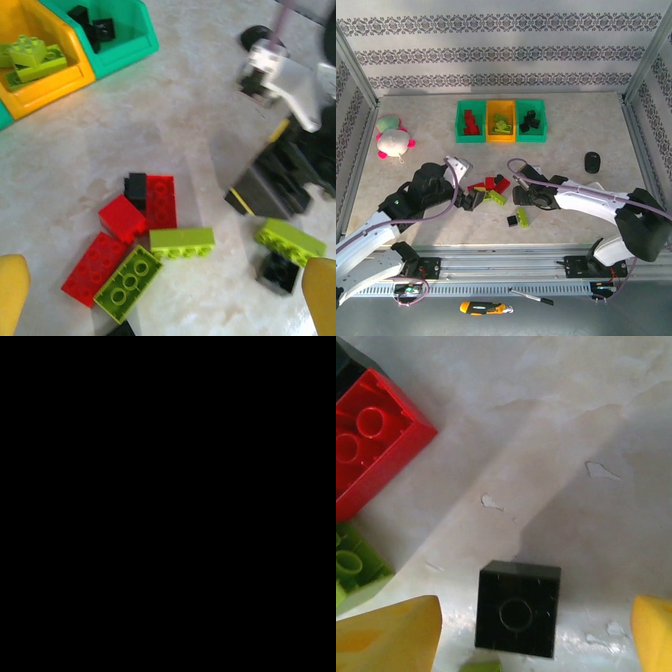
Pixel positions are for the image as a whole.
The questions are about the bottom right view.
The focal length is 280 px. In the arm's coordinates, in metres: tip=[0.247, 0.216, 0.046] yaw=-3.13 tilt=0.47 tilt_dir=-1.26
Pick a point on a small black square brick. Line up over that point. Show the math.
Small black square brick: at (518, 607)
Where the gripper would land: (542, 594)
Offset right in the picture ~ -0.009 m
Offset up in the picture ~ -0.005 m
Picture right, in the arm's axes = (cos(yaw), sin(yaw)) = (cos(-3.13), sin(-3.13)) = (-1.000, -0.012)
Picture up, in the arm's axes = (-sin(yaw), cos(yaw)) = (0.012, -1.000)
Move = offset right * picture right + offset up * picture up = -0.009 * (-1.000, -0.012) + (-0.005) * (0.012, -1.000) = (0.009, 0.005) m
Target = tip + move = (0.247, 0.216) + (0.009, 0.005) = (0.256, 0.221) m
Distance to move = sqrt(0.009**2 + 0.005**2) = 0.010 m
Already lined up (within 0.02 m)? 0.010 < 0.02, so yes
